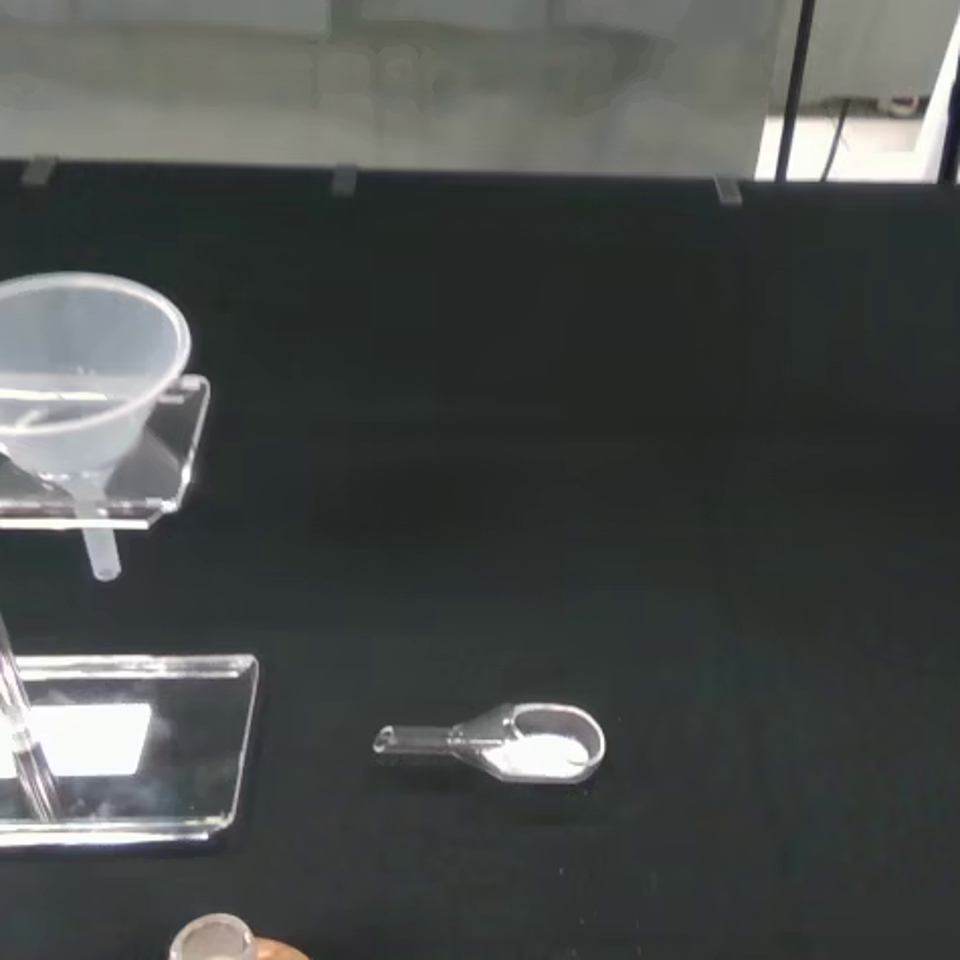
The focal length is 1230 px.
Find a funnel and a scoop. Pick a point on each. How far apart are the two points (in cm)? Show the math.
Funnel: pixel (51, 364), depth ≈ 46.9 cm
Scoop: pixel (518, 742), depth ≈ 57.7 cm
Difference across the image ≈ 23.9 cm
Depth difference = 57.7 - 46.9 = 10.8 cm
Total distance = √(difference across the image² + depth difference²) = √(23.9² + 10.8²) = 26.2 cm
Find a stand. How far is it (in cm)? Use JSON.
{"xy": [43, 748], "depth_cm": 56.5}
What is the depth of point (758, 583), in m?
0.680
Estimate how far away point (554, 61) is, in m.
1.351
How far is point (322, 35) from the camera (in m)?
1.306
